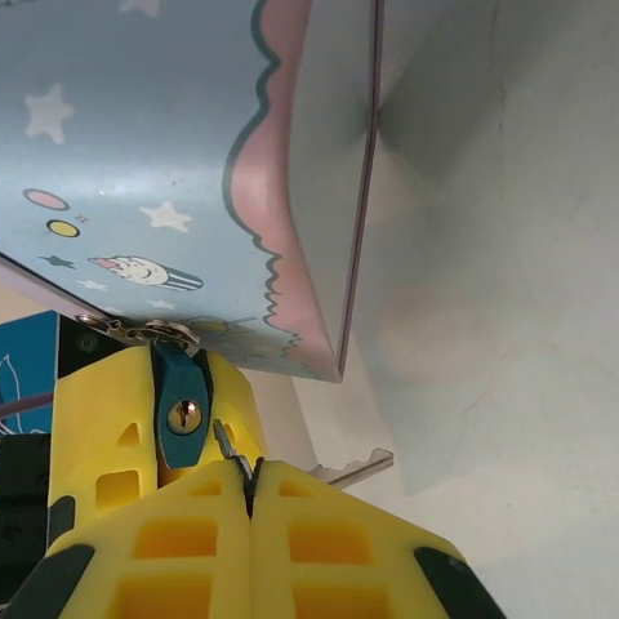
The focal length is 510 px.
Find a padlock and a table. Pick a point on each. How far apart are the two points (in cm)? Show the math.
Padlock: at (178, 393), depth ≈ 11.6 cm
Table: at (533, 388), depth ≈ 17.2 cm
Gap in the image plane ≈ 11.4 cm
Depth gap = 17.2 - 11.6 = 5.6 cm
Total distance = √(gap in the image plane² + depth gap²) = √(11.4² + 5.6²) = 12.7 cm
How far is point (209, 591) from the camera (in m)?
0.056
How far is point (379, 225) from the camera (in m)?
0.262
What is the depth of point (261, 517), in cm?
7.1
